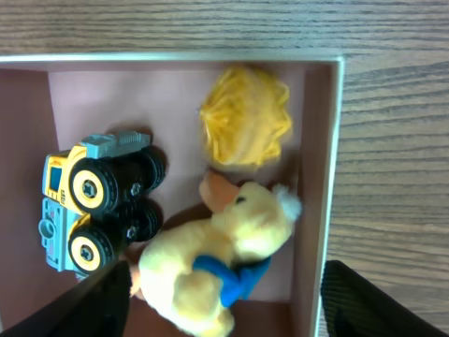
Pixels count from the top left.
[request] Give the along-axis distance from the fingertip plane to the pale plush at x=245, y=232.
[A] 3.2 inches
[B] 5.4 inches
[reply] [A]
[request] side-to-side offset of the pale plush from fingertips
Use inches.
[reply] Right: 0.6 inches.
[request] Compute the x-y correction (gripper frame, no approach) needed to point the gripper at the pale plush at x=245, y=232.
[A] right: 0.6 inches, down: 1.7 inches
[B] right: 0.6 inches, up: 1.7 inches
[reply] [A]
